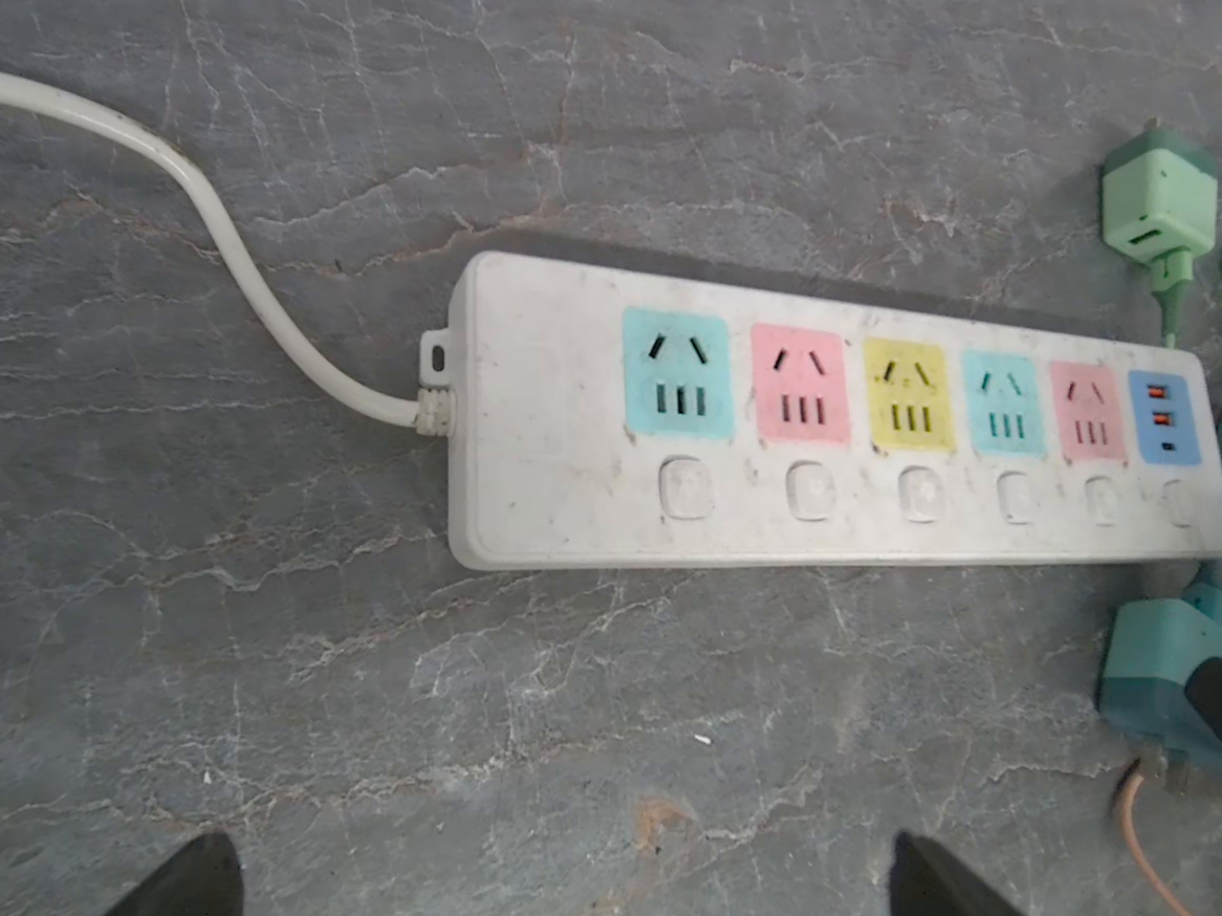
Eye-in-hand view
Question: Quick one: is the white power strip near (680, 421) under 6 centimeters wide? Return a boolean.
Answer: False

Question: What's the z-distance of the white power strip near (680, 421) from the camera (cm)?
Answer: 19.7 centimeters.

